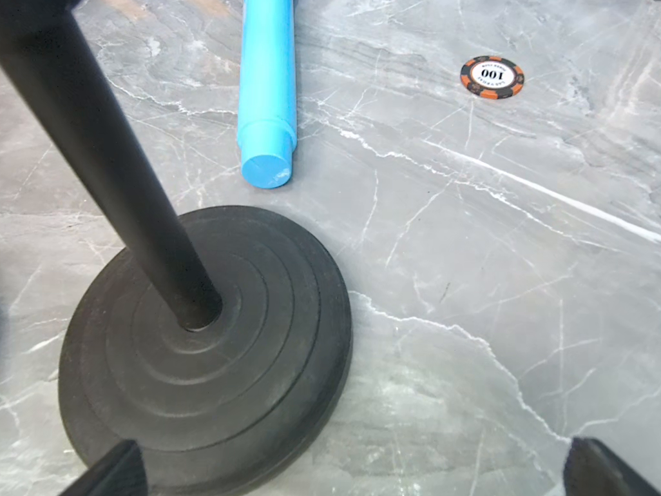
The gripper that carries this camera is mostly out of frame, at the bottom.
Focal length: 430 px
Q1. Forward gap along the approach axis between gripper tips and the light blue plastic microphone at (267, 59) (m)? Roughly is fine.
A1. Approx. 0.19 metres.

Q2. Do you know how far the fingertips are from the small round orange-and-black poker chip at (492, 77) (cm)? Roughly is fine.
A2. Distance is 25 centimetres.

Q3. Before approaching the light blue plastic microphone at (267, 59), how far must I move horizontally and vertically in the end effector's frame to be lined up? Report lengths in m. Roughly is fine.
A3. Go 0.05 metres left and 0.05 metres up.

